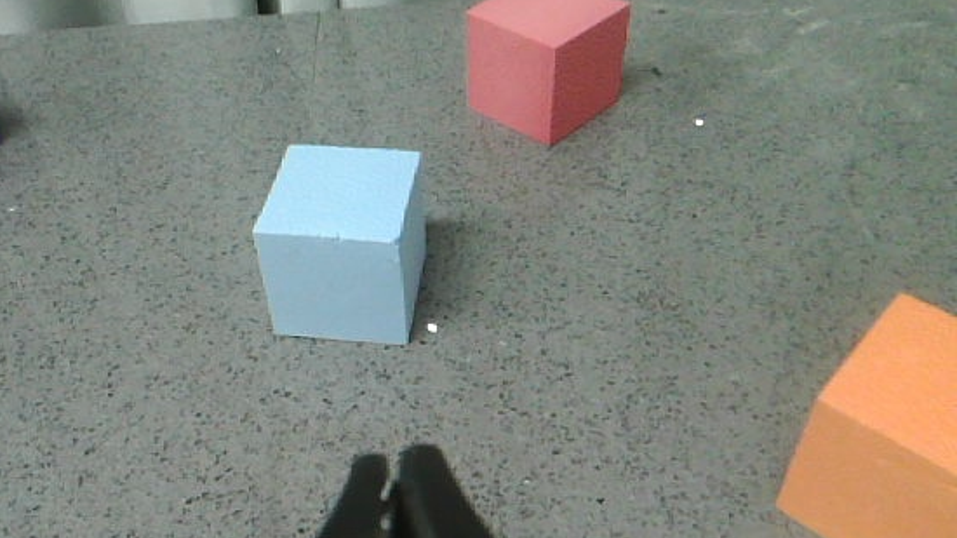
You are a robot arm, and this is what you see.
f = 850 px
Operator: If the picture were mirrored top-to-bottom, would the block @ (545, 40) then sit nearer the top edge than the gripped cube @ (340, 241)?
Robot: No
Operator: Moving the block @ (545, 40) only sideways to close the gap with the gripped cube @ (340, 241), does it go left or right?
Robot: Left
